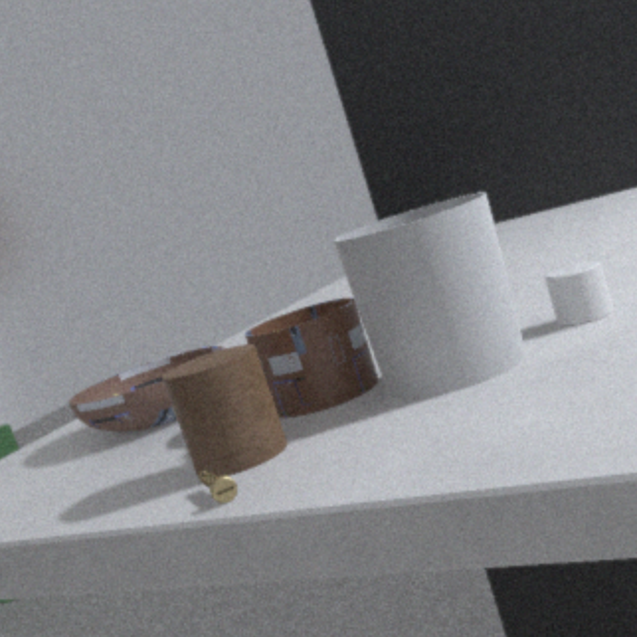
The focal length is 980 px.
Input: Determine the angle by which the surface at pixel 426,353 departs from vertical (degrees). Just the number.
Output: 3
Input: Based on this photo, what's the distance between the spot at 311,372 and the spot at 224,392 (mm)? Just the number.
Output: 80
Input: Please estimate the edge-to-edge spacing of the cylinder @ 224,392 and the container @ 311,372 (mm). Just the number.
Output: 34
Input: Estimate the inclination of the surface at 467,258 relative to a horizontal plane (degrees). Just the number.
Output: 88
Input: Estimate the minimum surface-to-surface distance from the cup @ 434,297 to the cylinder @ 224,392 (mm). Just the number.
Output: 59
